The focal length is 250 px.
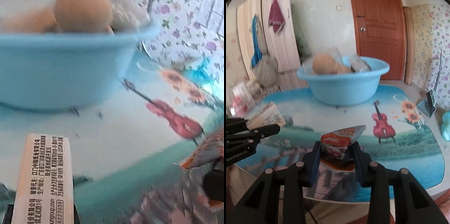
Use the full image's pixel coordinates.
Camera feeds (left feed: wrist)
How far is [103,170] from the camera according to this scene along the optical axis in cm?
19.8

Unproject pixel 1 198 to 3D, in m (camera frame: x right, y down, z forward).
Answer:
(-0.077, 0.062, 0.154)

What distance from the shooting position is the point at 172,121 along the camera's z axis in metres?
0.278

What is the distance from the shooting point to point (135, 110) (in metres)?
0.281

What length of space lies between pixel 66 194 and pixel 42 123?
0.166m

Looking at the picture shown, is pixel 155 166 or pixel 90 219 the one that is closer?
pixel 90 219

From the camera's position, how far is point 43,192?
7.2cm

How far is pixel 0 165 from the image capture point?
179 mm

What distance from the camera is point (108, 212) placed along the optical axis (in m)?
0.165

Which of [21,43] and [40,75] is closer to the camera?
[21,43]

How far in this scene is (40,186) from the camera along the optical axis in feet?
0.239

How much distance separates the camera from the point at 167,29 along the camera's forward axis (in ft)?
4.712

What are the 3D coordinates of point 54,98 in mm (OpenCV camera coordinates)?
(-52, -13, 222)

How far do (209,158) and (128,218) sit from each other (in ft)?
0.234

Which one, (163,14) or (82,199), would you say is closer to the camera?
(82,199)

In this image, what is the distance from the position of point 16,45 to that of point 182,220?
174 millimetres

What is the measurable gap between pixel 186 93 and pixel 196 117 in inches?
2.25
